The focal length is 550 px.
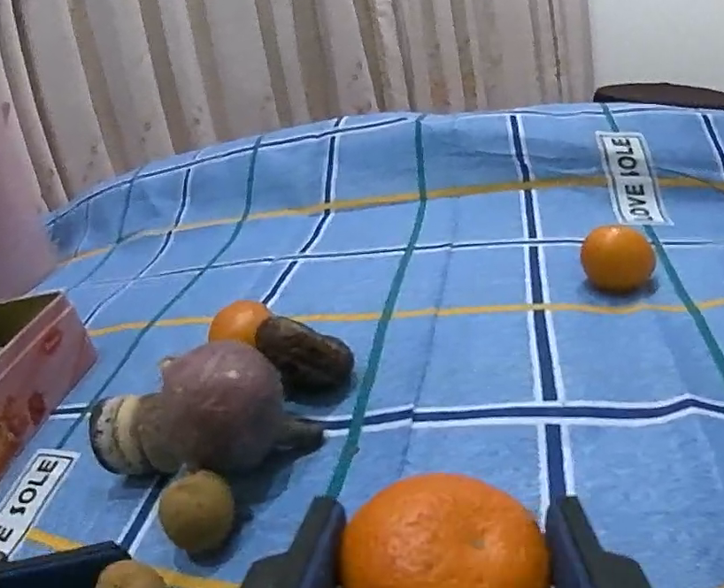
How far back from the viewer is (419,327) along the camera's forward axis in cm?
25.8

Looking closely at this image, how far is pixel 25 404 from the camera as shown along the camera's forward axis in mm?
253

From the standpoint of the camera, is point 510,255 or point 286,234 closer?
point 510,255

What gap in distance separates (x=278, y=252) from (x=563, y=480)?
27.5cm

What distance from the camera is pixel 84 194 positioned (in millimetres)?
586

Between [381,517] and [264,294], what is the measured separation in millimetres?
238

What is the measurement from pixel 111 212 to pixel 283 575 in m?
0.539

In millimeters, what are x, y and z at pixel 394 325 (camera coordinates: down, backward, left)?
(16, -265, -16)

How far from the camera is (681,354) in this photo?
196mm

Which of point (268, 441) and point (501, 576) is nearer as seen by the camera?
point (501, 576)

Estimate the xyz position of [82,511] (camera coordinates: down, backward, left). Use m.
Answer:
(0.085, -0.193, 0.121)

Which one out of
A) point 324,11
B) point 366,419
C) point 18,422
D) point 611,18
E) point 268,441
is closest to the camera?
point 268,441

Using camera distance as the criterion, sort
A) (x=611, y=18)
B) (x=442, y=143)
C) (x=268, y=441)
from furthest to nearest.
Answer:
(x=611, y=18) → (x=442, y=143) → (x=268, y=441)

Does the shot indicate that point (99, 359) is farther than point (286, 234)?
No

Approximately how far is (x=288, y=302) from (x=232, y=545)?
6.53 inches

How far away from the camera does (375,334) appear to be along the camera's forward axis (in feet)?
0.856

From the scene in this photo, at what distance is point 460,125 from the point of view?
408mm

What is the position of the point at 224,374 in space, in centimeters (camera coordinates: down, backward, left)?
(2.6, -18.0, 4.7)

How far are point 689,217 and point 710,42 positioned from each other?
7.561 feet

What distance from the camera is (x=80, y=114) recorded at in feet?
3.365

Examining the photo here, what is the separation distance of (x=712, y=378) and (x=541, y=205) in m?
0.204

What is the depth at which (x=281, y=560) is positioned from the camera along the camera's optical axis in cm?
9.1

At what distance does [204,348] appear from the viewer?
0.625ft
